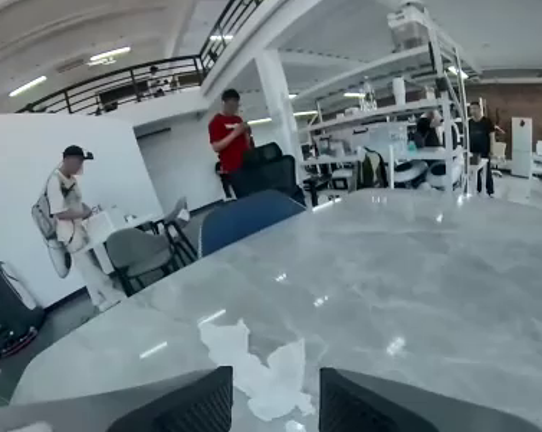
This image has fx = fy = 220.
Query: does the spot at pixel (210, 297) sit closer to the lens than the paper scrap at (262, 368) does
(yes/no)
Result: no
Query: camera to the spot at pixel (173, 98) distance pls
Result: ~416.7 cm
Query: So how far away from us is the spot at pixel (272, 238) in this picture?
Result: ~54.1 cm
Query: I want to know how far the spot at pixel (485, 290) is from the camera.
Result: ~19.3 cm
